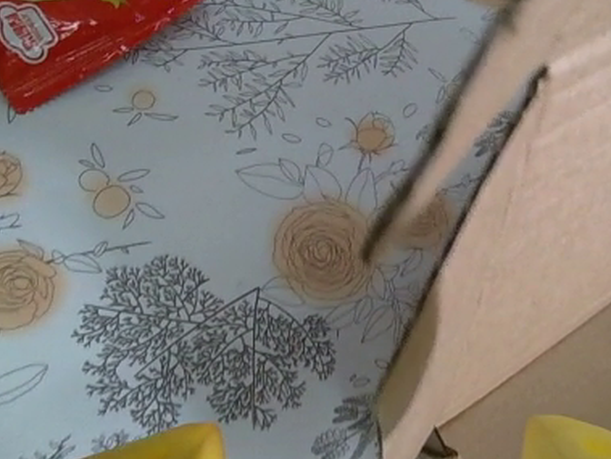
What distance separates the spot at pixel <115, 305> from the camera? Measure in centimetres. Roughly is fine. Number only. Answer: 22
i need the depth for the spot at pixel <357, 115>
Measure in centimetres. Roughly is fine. Number only. Answer: 26
What's the depth to the spot at pixel <287, 210>? Measure in centimetres. Roughly is fine. Number only. Answer: 24
what depth is the spot at pixel <399, 50> at
Measure in centimetres. Roughly is fine. Number only. Answer: 28
What depth would a depth sensor at the camera report for the spot at pixel <129, 281>? Measure in centimetres. Roughly is fine. Number only. Answer: 22
